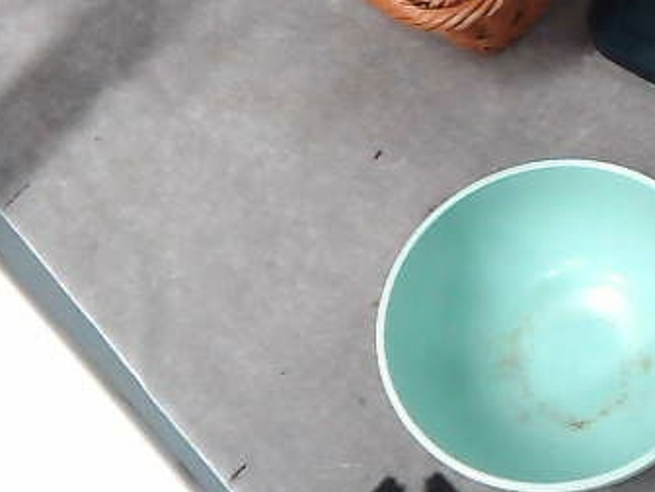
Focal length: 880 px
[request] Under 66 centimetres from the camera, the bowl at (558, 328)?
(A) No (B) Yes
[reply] (B)
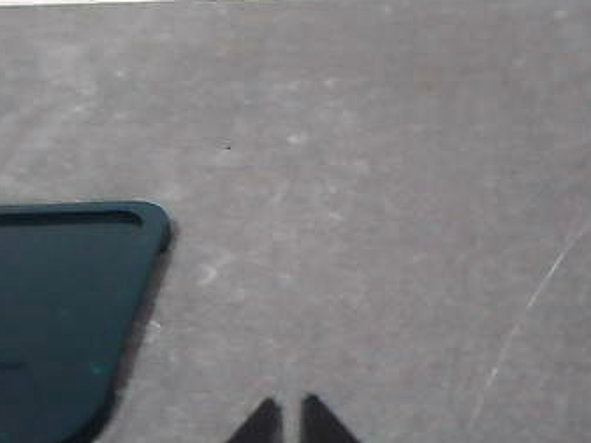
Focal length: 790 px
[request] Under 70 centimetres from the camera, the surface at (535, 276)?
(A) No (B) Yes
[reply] (B)
